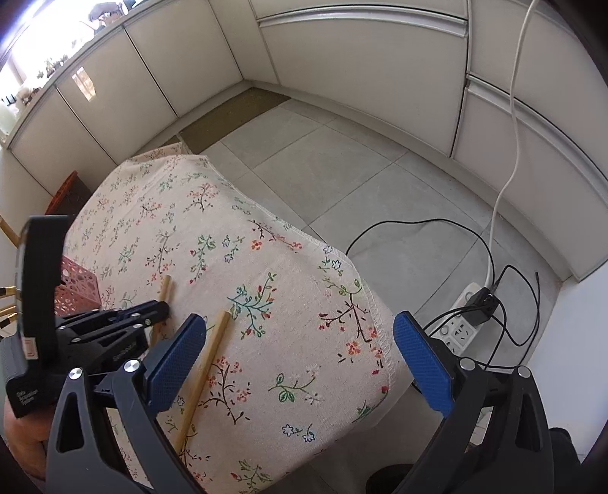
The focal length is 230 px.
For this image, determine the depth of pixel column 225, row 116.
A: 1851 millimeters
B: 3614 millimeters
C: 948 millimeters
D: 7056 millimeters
C: 948 millimeters
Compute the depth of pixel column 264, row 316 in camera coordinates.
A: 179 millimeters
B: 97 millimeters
A: 179 millimeters
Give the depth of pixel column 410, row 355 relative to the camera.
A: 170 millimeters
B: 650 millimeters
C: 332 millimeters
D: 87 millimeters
D: 87 millimeters
